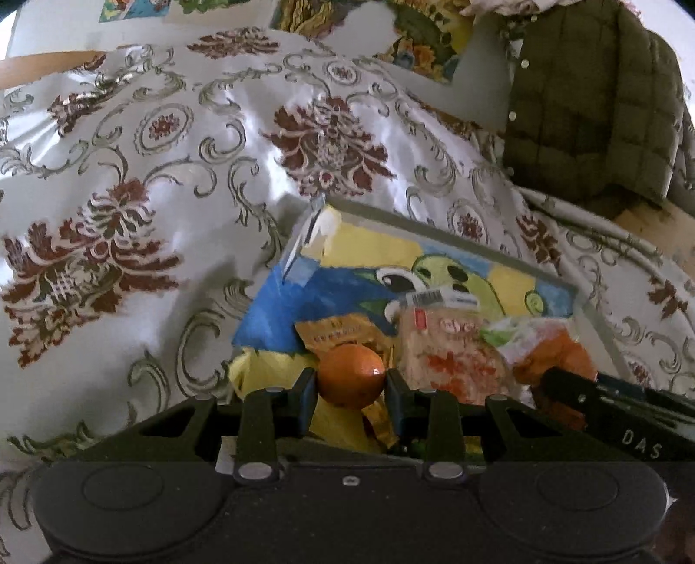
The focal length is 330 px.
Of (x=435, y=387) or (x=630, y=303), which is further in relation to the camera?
(x=630, y=303)

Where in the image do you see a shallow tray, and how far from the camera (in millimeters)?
[449, 244], 347 millimeters

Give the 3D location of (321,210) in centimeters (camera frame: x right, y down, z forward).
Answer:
(-3.0, -8.8, 30.9)

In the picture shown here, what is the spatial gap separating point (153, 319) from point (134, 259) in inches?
2.93

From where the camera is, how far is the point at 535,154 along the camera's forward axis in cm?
56.1

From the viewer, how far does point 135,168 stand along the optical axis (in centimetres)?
24.3

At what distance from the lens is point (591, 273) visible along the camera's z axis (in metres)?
0.411

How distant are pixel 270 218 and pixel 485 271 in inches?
9.29

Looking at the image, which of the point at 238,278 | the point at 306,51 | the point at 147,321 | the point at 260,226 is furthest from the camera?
the point at 306,51

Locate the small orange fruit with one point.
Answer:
(351, 375)

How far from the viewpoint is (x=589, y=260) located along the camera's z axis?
42.5 cm

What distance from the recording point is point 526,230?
0.465 meters

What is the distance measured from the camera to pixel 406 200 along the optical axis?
14.63 inches

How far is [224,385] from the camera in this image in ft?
0.581

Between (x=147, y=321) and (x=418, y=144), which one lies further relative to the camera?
(x=418, y=144)

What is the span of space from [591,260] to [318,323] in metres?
0.463

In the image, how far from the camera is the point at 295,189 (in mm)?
320

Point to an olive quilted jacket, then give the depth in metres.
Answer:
(587, 109), 0.439 metres

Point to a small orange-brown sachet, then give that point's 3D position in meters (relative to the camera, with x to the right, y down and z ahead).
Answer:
(343, 332), at (-0.006, 0.022, 0.227)

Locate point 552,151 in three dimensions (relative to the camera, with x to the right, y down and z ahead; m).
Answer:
(0.416, -0.310, 0.534)

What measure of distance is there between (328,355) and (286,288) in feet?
0.276
